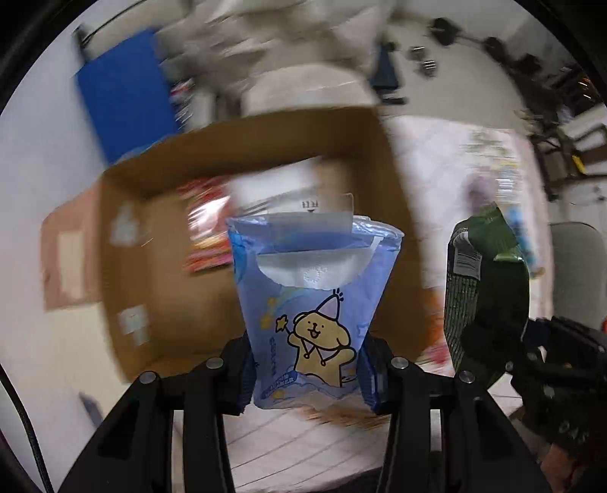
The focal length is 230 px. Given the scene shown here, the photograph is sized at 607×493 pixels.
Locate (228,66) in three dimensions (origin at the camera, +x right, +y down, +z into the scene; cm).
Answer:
(-22.7, -55.9, 48.2)

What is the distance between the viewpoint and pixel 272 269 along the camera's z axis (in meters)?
0.083

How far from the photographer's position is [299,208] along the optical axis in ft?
0.746

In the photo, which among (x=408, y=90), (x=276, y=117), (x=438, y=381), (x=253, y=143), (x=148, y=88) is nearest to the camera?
(x=438, y=381)

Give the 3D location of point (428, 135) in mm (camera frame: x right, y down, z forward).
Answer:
(196, -194, 298)

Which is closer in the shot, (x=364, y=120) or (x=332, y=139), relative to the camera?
(x=364, y=120)

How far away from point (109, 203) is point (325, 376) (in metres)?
0.296

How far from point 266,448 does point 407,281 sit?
349mm

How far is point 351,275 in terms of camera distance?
8.4 cm

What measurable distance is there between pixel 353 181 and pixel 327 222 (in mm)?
228

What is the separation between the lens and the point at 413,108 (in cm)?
102.0

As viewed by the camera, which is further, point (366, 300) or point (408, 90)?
point (408, 90)

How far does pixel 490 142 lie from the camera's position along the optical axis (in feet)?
0.991

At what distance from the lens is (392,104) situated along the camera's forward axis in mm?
1016

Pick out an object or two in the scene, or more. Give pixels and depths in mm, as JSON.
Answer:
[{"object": "blue tissue pack", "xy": [313, 303], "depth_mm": 85}, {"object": "open cardboard box", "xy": [125, 272], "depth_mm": 227}]

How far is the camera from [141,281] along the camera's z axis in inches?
10.11

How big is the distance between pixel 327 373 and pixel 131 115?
2.657 feet

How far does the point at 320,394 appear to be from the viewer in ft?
0.312
